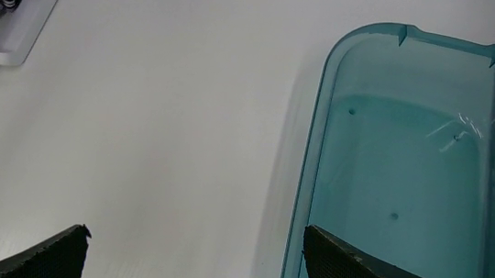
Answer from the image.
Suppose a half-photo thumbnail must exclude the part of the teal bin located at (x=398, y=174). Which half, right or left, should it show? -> left
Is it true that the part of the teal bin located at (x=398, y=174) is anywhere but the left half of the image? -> yes
